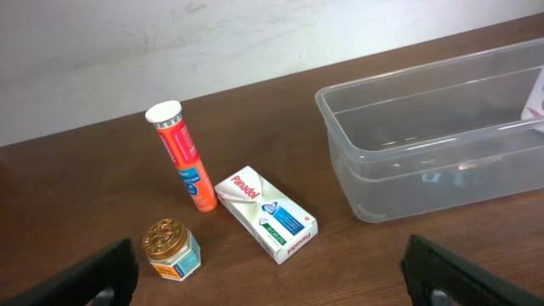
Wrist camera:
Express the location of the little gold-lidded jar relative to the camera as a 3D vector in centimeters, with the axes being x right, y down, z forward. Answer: (-9.0, 8.1, 24.3)
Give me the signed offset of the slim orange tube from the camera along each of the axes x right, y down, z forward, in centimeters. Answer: (-10.1, -3.6, 25.5)
